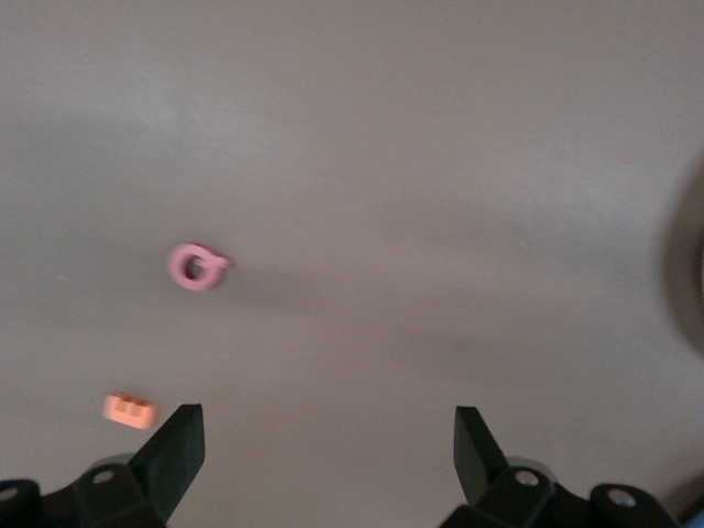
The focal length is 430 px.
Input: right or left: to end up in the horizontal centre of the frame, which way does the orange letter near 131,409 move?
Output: right
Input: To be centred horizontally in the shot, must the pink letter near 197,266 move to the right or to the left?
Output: right
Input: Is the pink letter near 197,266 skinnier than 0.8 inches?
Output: nope
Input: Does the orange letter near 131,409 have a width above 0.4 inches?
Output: yep
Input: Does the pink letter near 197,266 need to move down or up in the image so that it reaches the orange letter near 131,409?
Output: down
